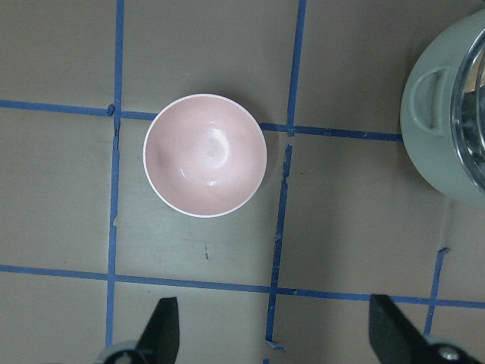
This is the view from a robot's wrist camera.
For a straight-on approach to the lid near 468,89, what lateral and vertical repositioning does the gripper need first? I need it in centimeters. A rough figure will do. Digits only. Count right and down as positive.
+23, -14
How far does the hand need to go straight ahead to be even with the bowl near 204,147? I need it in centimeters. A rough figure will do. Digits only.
33
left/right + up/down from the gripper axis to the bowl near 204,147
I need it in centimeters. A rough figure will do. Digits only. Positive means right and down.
-7, -7
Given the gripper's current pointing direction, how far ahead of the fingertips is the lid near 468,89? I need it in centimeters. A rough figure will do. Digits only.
24
